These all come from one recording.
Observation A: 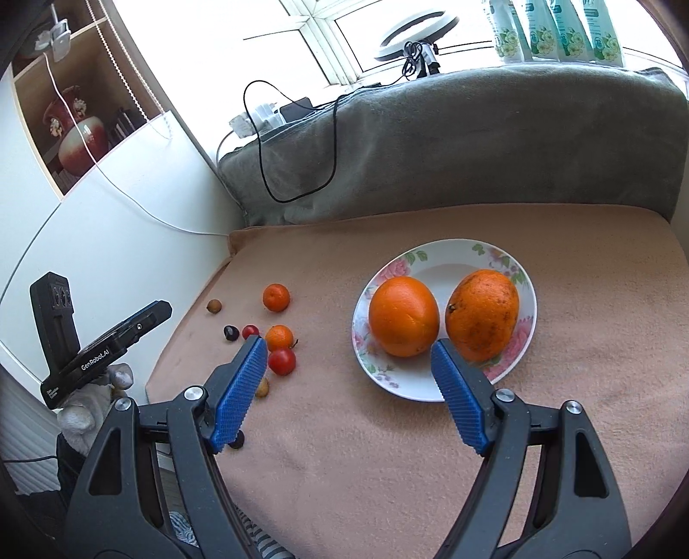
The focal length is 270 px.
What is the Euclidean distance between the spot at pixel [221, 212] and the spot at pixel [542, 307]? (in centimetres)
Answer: My estimate is 63.4 cm.
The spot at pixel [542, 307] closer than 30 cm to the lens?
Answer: Yep
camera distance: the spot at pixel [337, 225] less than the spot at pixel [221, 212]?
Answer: Yep
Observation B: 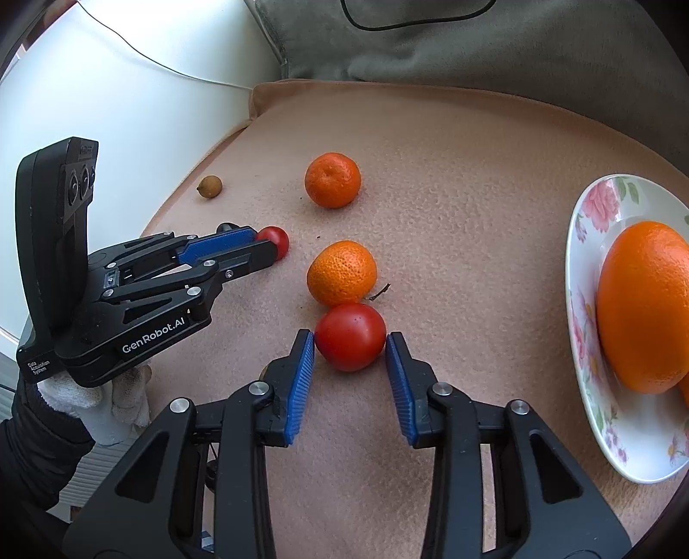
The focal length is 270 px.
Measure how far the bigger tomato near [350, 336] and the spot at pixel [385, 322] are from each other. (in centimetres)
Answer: approx 3.1 cm
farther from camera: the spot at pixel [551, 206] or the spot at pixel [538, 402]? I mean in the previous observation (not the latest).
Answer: The farther one is the spot at pixel [551, 206].
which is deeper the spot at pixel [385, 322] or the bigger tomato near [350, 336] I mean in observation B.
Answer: That's the spot at pixel [385, 322].
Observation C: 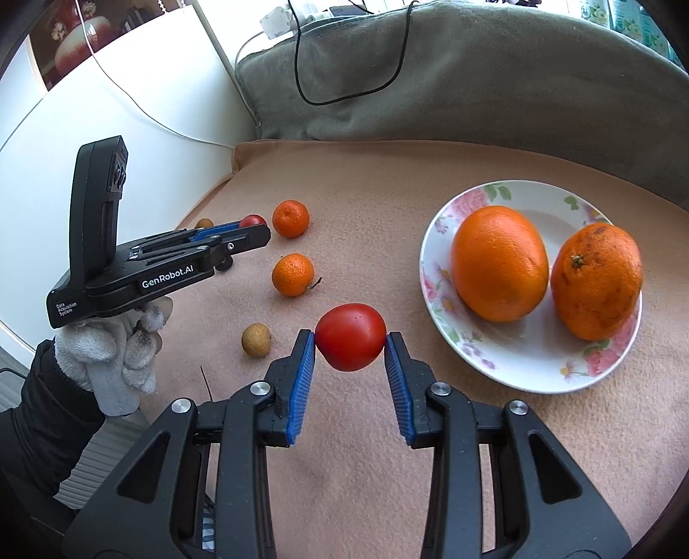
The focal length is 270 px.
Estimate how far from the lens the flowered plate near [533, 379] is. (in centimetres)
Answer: Maybe 11.0 cm.
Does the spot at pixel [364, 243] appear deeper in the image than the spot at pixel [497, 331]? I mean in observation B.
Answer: Yep
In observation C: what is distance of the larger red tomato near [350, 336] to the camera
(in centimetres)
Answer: Looks like 11.1 cm.
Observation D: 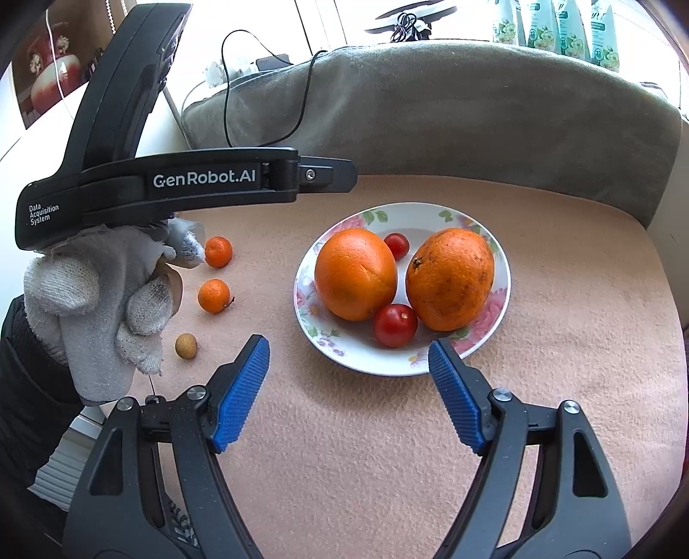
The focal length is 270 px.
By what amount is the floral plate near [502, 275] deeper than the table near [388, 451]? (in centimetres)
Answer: Looks like 3.9 cm.
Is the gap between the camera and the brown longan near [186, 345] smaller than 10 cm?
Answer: Nope
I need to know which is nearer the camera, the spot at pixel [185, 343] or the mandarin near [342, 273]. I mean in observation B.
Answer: Going with the mandarin near [342, 273].
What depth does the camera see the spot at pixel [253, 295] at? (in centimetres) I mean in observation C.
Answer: Roughly 25.1 cm from the viewpoint.
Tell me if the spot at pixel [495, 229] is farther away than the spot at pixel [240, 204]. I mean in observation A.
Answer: Nope
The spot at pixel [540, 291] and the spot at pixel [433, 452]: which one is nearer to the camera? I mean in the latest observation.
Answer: The spot at pixel [433, 452], by the look of it.
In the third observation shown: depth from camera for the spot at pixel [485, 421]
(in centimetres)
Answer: The spot at pixel [485, 421] sits about 6.4 cm away.
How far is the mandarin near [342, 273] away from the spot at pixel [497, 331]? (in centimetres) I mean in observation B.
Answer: I get 8.3 cm.
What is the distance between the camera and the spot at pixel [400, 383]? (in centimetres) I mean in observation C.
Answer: It's 8.4 cm away.
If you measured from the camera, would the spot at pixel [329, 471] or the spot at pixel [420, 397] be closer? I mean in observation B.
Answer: The spot at pixel [420, 397] is nearer.
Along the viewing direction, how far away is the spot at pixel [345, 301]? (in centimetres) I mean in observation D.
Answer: Approximately 18.6 cm.
